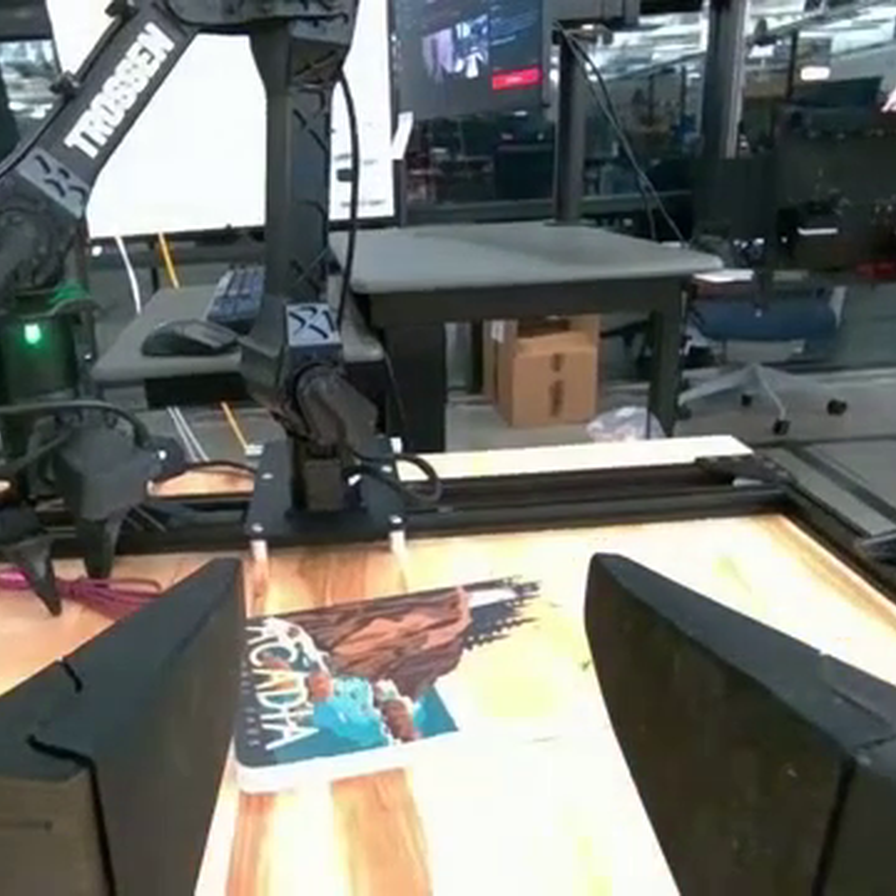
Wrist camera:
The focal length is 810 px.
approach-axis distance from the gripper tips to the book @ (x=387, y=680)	27.9 cm
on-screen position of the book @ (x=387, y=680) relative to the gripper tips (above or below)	below
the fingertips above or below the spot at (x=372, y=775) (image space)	above
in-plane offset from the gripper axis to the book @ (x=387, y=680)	right: 1.0 cm, down: 22.4 cm
